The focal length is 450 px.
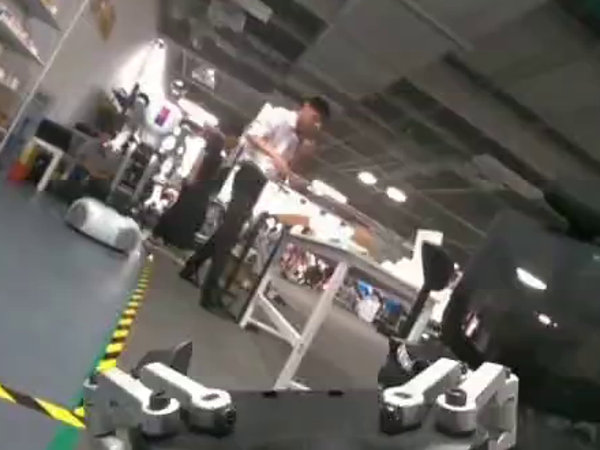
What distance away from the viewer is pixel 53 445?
94.1 centimetres

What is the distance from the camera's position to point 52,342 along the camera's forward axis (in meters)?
1.446

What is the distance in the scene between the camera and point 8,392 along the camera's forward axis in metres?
1.040

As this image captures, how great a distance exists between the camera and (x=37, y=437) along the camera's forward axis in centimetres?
93.6

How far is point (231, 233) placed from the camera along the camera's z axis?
3.431 meters

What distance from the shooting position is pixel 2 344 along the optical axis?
1259 millimetres

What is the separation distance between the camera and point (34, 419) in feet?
3.257
